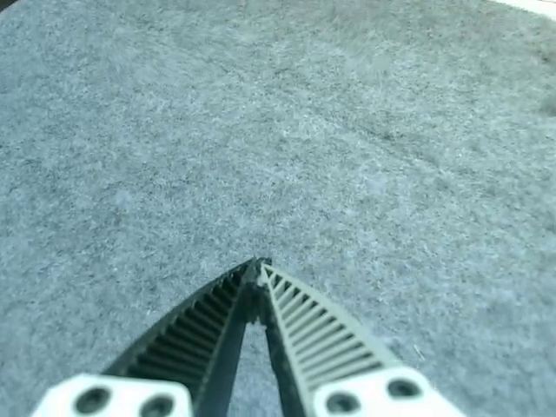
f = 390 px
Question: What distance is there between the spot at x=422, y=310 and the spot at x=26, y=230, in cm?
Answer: 21.3 centimetres

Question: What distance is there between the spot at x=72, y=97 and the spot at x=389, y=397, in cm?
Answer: 28.5 centimetres

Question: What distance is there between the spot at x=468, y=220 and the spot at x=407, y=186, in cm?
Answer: 3.4 centimetres

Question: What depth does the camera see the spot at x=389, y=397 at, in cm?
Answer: 7.4 centimetres

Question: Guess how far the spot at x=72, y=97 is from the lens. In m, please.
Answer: 0.277 metres

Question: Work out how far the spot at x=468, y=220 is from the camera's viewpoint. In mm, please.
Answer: 195 millimetres

